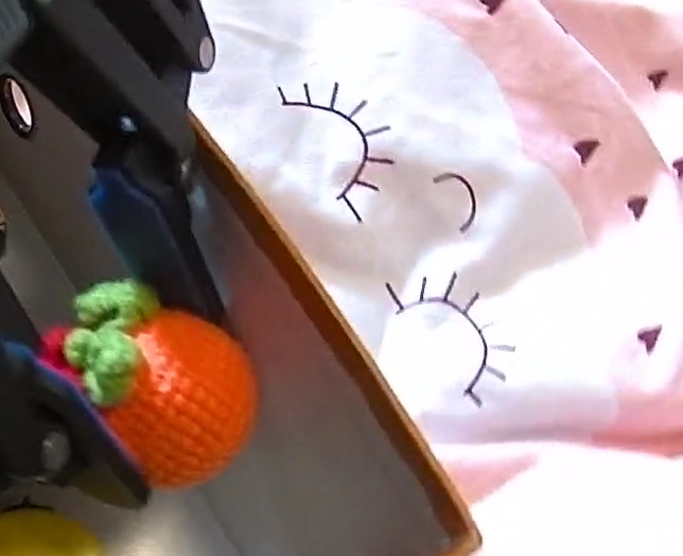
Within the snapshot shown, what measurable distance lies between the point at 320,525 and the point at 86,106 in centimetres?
11.5

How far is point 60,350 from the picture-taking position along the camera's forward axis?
170 millimetres

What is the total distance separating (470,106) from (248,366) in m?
0.187

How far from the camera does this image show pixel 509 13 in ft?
1.120

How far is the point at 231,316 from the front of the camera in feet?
0.603

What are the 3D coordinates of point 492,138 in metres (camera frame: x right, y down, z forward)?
(0.064, -0.058, 0.325)

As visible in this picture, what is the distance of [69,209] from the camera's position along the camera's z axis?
0.234 m

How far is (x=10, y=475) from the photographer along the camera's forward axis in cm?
11.8

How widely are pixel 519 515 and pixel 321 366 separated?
0.137 meters

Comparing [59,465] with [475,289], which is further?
[475,289]

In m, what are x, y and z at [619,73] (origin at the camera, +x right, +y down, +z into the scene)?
(0.157, -0.114, 0.413)

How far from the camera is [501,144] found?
32.6 cm

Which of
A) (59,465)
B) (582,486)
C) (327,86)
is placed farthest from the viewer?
(327,86)

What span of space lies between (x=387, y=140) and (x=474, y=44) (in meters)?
0.068

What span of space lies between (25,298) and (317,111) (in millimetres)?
133

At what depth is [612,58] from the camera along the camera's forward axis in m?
0.412

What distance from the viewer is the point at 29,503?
21.2 centimetres

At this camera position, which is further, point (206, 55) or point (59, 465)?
point (206, 55)

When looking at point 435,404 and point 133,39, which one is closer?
point 133,39

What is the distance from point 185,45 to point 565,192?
223mm

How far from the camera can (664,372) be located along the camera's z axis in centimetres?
31.1

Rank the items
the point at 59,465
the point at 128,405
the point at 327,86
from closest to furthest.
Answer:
1. the point at 59,465
2. the point at 128,405
3. the point at 327,86

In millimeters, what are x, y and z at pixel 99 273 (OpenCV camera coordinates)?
(-73, -2, 235)
